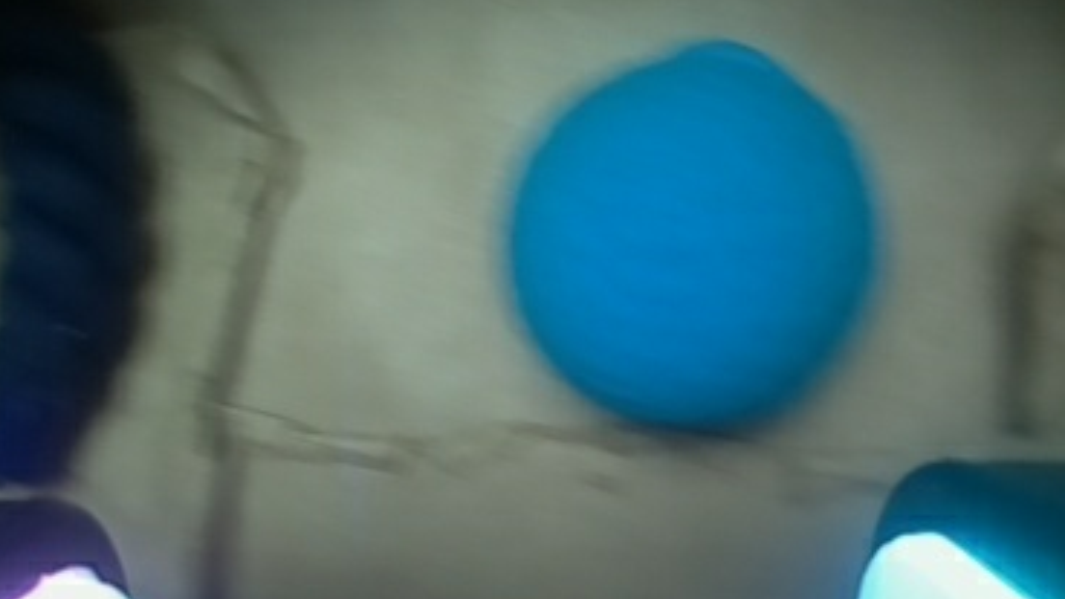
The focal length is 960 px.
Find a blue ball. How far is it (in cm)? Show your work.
Position in the image: (696, 221)
Endpoints: (562, 374), (826, 110)
Span in pixels = sqrt((826 - 562)^2 + (374 - 110)^2) = 373 px
Actual span: about 3.8 cm
Distance = focal length * actual span / span in pixels = 960 * 3.8 / 373 = 9.8 cm
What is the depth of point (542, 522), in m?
0.123
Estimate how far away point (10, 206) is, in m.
0.122
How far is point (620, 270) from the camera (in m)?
0.095
